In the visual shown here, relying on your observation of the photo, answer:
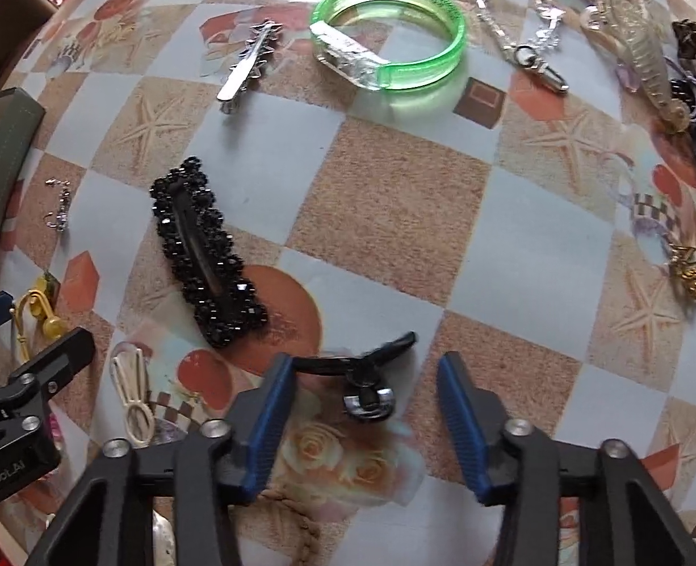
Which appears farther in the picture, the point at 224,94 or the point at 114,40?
the point at 114,40

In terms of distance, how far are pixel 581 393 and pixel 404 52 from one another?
0.580ft

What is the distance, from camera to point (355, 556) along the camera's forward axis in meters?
0.118

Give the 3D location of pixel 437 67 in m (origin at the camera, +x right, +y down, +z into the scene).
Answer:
(0.039, -0.096, 0.131)

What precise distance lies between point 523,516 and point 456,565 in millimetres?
110

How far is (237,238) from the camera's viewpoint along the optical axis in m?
0.137

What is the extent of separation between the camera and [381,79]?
13.5 cm

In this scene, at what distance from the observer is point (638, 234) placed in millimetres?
123

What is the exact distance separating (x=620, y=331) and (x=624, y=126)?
4.32 inches

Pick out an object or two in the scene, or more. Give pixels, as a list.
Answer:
- green bangle [391, 35]

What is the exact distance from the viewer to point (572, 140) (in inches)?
5.16

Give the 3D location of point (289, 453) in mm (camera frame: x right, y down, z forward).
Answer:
(-24, 67, 126)

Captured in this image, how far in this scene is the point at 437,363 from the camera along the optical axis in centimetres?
11.9

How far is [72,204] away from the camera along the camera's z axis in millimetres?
148

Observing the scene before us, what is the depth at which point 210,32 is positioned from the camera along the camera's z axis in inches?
6.08

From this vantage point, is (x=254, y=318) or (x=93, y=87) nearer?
(x=254, y=318)

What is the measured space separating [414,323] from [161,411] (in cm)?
11.5
